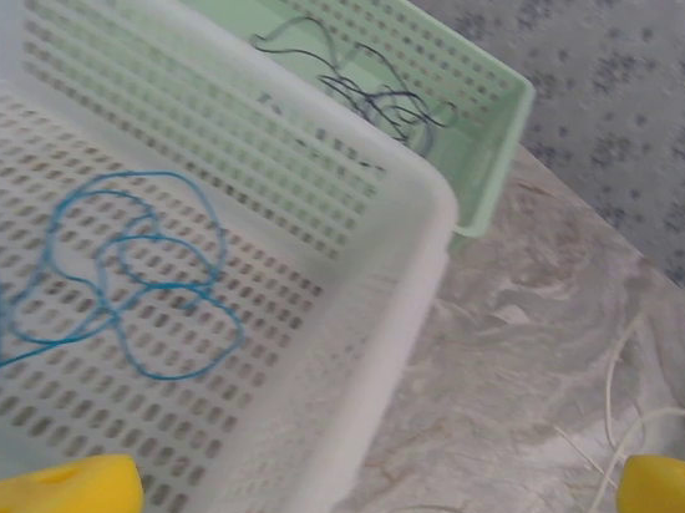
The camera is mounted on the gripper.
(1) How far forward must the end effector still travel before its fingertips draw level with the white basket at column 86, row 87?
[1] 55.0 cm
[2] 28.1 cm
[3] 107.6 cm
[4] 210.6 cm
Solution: 2
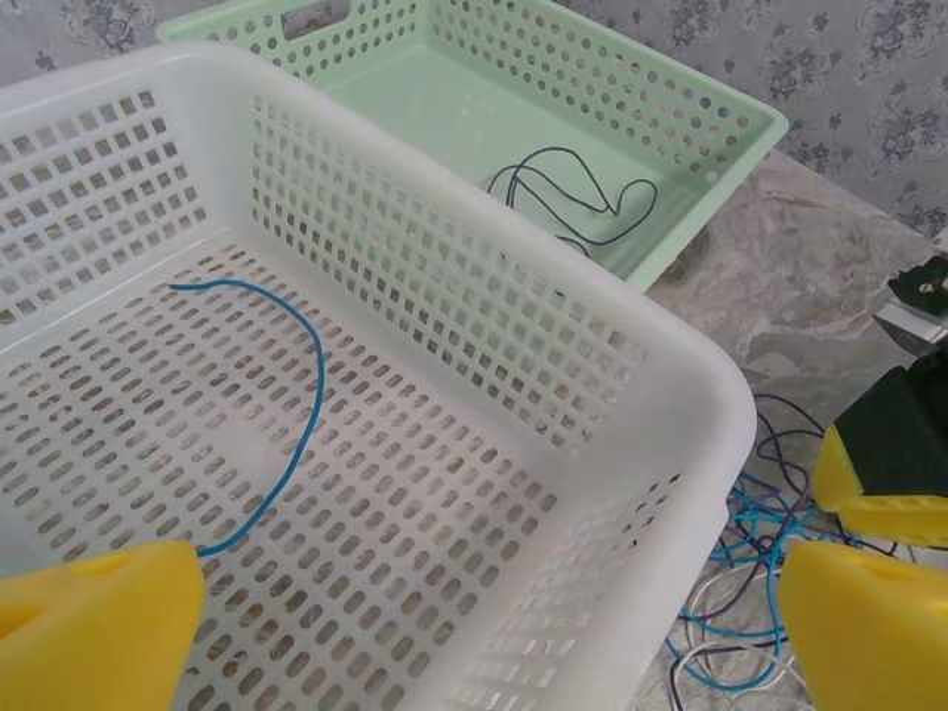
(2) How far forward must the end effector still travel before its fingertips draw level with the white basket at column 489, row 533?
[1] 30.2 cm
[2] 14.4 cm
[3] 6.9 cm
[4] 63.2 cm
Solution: 2
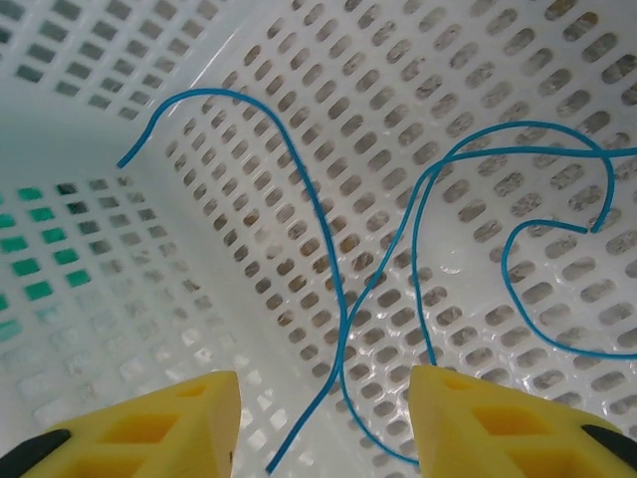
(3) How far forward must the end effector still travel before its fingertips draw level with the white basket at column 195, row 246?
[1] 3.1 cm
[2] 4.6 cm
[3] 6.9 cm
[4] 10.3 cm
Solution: 4
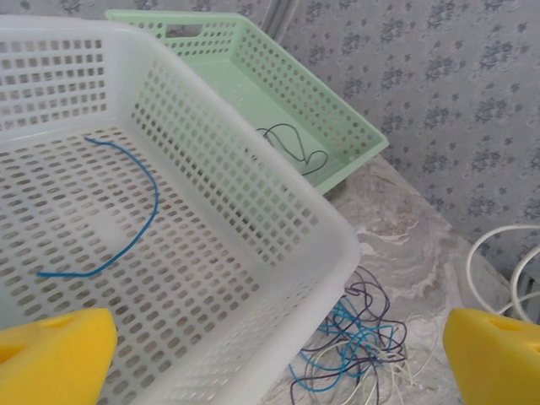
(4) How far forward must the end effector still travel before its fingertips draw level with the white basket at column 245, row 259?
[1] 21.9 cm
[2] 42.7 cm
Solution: 1
